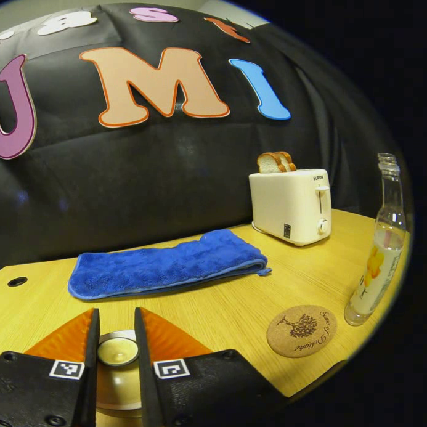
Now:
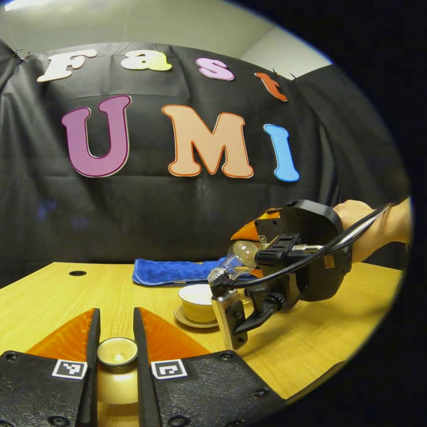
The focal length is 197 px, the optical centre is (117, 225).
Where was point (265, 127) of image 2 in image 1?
[231, 61]
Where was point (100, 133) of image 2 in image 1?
[7, 105]
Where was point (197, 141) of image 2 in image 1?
[136, 80]
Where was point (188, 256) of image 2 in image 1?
[161, 234]
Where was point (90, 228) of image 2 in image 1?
[25, 221]
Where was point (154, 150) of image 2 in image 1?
[79, 104]
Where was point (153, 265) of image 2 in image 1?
[102, 260]
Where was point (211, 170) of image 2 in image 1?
[166, 112]
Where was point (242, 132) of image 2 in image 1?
[200, 65]
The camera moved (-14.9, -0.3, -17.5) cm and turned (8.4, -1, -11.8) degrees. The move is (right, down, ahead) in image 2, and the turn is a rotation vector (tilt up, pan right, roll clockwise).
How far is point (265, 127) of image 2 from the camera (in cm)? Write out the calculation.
Same point in image 1: (231, 61)
Lens distortion: too large to triangulate
Estimated depth ≈ 56.1 cm
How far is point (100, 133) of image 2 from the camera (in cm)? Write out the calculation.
Same point in image 1: (7, 105)
Lens distortion: too large to triangulate
Estimated depth ≈ 60.0 cm
